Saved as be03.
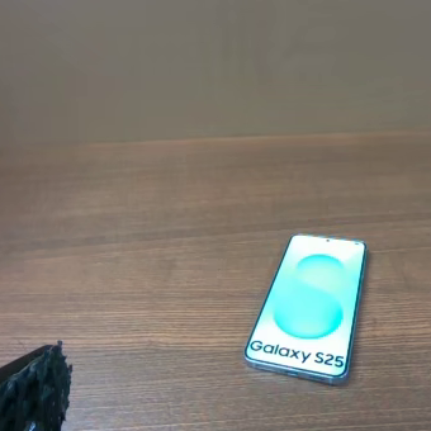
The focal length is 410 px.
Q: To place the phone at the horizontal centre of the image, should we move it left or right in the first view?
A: left
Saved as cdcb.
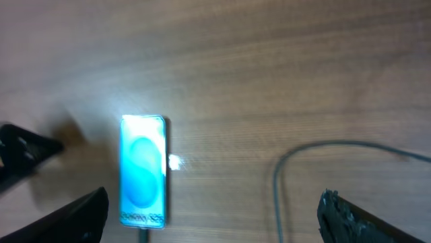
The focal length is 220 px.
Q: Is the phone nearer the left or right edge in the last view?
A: left
